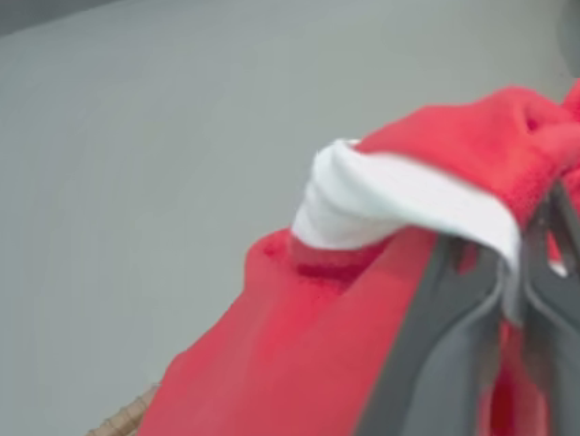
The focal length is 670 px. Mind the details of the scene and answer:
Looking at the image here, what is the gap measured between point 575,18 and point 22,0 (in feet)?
1.636

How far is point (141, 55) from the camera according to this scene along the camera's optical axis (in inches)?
23.92

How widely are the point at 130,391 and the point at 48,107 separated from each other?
0.806ft

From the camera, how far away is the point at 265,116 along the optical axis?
562 mm

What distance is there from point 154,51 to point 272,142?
0.465 ft

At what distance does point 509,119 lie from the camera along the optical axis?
90mm

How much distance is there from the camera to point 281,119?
0.559 meters

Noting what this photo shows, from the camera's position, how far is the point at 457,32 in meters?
0.595

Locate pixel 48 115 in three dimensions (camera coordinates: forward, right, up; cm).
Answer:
(58.2, -17.9, 8.1)

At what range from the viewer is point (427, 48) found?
586 millimetres

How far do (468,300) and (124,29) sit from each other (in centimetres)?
59.7

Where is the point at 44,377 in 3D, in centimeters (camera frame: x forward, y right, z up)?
(47.4, -14.3, -9.6)

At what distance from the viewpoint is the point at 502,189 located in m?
0.084

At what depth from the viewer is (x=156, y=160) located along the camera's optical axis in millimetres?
550

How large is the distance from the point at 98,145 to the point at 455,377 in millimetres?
521

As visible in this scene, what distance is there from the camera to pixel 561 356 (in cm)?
7.0

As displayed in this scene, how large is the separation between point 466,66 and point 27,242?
1.177 feet

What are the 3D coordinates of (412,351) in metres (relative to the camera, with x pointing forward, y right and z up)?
(0.073, 0.013, -0.015)
